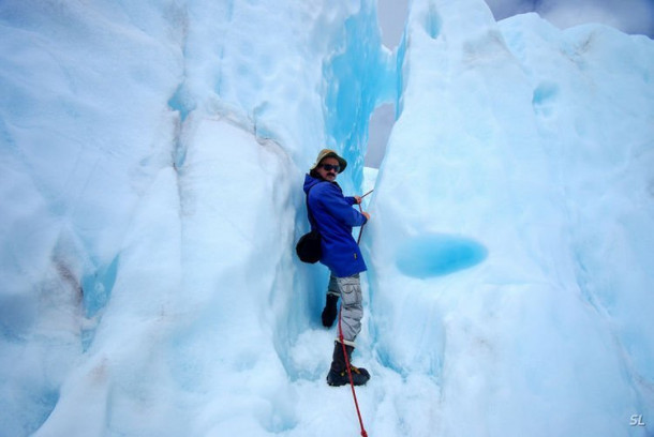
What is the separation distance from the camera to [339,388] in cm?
204

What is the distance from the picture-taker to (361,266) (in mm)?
2371

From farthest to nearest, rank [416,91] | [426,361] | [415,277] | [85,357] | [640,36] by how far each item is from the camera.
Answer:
1. [640,36]
2. [416,91]
3. [415,277]
4. [426,361]
5. [85,357]

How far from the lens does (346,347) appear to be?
2176 millimetres

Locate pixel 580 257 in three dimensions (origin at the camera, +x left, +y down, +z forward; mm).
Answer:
(-2071, 320, 2443)

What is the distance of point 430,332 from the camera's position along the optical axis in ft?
7.03

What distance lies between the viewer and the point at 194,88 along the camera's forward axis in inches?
94.2

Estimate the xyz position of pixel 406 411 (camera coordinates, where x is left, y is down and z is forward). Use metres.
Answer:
(-0.49, 1.19, 1.84)

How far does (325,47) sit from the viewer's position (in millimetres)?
3932

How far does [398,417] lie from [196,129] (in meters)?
2.40

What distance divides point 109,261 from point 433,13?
14.8 ft

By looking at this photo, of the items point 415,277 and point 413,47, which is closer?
point 415,277

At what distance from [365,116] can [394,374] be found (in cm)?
583

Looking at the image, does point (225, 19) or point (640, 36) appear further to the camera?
point (640, 36)

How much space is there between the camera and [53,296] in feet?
4.77

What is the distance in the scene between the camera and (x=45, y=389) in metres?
1.30

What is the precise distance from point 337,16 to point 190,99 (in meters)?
2.81

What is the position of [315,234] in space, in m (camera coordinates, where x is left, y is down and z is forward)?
(0.09, 0.12, 2.35)

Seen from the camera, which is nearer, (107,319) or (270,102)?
(107,319)

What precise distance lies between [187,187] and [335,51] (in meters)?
3.37

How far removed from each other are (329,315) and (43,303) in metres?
1.88

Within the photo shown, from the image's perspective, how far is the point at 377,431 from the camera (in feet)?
5.77

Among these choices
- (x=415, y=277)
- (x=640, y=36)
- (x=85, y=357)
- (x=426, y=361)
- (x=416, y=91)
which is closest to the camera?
(x=85, y=357)
